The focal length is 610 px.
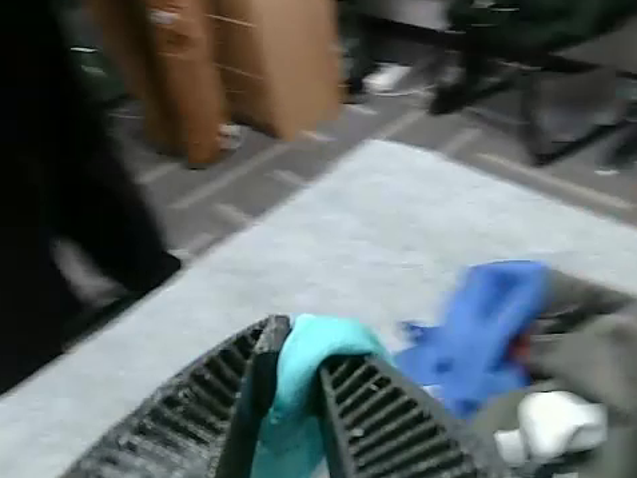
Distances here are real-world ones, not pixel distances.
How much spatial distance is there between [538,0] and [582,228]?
1427mm

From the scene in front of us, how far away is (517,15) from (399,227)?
148.3 cm

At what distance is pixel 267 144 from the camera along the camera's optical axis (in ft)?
7.31

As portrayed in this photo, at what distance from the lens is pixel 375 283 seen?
1.686ft

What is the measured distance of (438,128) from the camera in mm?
2121

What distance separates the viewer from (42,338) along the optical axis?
120.9cm

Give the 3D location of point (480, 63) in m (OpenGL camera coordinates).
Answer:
(0.567, 0.616, -2.115)

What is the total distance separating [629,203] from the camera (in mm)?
1658

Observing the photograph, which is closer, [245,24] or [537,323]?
[537,323]

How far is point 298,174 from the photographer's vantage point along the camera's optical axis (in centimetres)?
204.1

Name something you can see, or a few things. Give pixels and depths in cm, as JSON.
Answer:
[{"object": "blue shirt", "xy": [478, 329], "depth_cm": 36.8}, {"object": "teal shirt", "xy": [293, 426], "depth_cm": 12.6}]

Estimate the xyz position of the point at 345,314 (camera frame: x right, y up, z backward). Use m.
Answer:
(0.022, -0.061, -0.492)

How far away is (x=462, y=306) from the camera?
388 mm

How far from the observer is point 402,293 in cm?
50.1

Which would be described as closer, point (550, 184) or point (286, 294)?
point (286, 294)

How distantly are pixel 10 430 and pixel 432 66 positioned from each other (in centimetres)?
232.0

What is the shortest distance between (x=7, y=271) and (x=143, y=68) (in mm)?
1137
